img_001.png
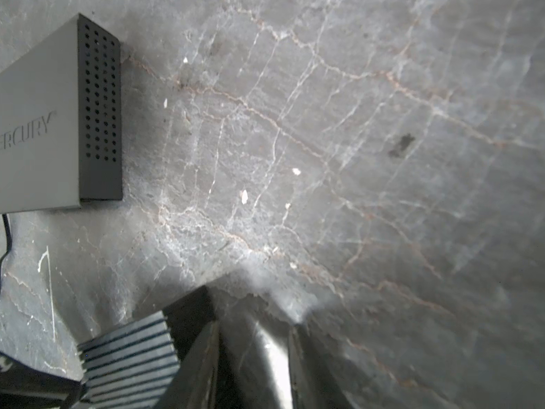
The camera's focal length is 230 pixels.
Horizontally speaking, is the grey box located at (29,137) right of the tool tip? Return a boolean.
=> False
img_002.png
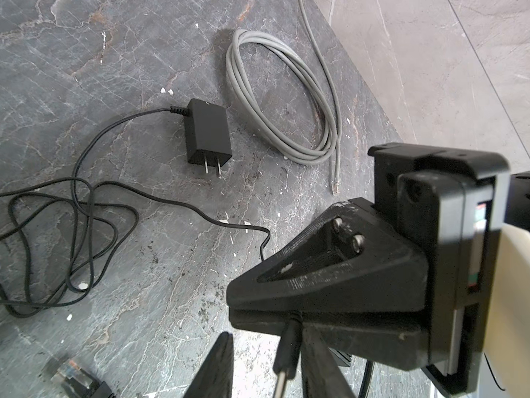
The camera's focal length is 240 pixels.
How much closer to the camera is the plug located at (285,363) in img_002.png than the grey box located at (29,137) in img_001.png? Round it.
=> 3 in
